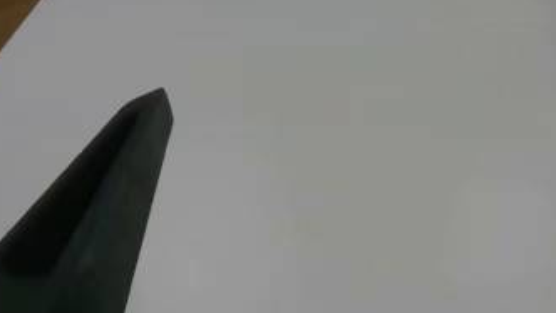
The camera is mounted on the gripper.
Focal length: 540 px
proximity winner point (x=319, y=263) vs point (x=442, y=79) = point (x=319, y=263)
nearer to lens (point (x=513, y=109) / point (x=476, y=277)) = point (x=476, y=277)
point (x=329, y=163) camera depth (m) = 0.304
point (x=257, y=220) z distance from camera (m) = 0.282
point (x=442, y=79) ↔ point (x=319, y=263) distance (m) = 0.160
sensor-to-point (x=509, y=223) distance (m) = 0.264
